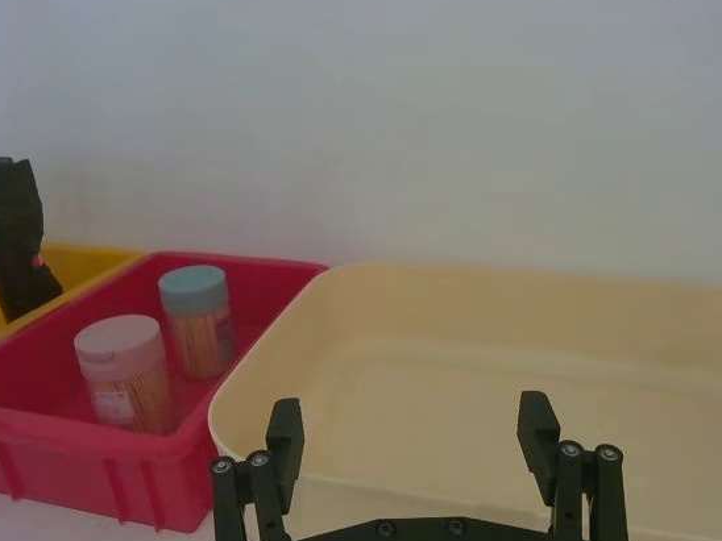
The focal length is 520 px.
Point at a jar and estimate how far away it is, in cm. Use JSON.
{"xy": [194, 291], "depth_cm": 38.3}
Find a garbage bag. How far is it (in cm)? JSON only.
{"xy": [4, 211], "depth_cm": 41.2}
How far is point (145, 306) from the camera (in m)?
0.469
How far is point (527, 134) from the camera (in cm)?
40.0
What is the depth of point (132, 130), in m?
0.465
